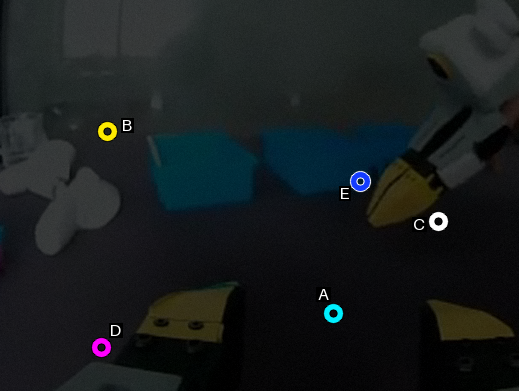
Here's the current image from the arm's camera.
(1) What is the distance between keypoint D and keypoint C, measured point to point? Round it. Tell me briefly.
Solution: They're about 35 centimeters apart.
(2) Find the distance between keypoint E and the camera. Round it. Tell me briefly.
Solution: That's 47 centimeters.
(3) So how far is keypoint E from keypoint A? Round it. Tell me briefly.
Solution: They're about 27 centimeters apart.
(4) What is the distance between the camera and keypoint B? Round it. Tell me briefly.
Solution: Keypoint B sits about 71 centimeters away.
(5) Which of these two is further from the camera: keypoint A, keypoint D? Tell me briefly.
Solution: Keypoint A sits farther back.
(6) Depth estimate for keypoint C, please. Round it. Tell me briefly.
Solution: Estimated at 37 centimeters.
